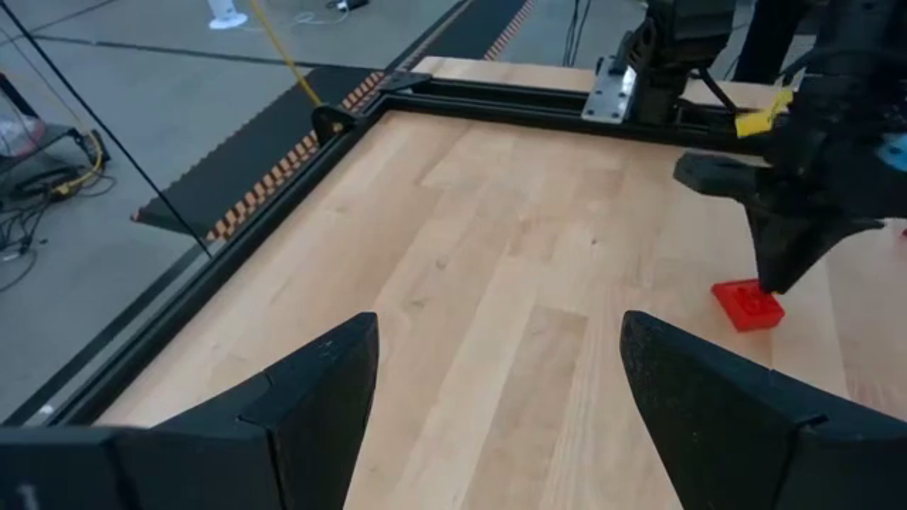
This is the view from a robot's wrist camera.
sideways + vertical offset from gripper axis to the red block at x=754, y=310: 0.226 meters to the right and 0.107 meters down
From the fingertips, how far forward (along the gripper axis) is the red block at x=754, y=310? 0.231 meters
